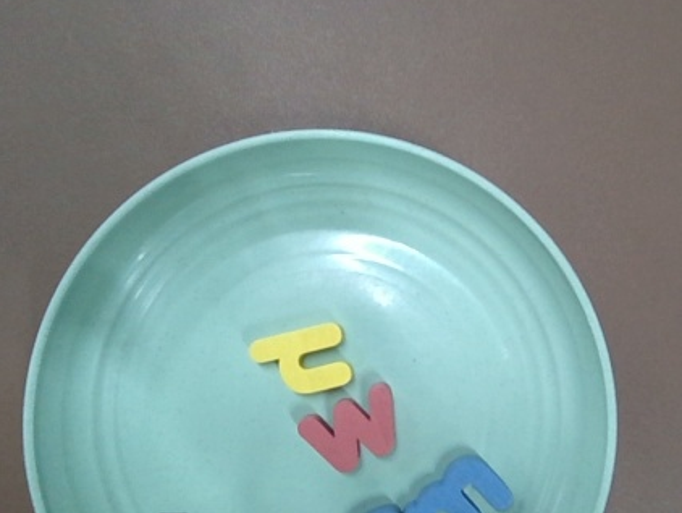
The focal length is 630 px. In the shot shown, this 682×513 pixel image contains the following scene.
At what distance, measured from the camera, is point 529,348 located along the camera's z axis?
220 mm

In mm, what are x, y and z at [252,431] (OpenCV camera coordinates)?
(-32, 64, 231)

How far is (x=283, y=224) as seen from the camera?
234 mm

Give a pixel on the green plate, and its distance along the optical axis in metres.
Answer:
[120, 339], 0.233 metres

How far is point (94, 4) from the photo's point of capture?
0.259m

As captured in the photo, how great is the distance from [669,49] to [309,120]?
0.468 ft

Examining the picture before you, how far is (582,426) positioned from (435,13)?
16.4cm

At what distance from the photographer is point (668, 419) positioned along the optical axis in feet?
0.731

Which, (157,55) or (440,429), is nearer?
(440,429)

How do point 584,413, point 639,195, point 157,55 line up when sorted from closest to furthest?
point 584,413
point 639,195
point 157,55

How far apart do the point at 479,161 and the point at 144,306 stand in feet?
0.442

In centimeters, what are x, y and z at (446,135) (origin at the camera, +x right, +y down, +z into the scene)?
(4.1, -4.6, 24.2)

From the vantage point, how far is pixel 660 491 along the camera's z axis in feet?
0.723

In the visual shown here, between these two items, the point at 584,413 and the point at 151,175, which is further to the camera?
the point at 151,175

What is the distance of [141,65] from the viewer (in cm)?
25.5

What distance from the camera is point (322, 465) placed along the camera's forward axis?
22.8 cm

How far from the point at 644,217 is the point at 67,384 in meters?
0.220

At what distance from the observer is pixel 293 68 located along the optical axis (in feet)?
0.819
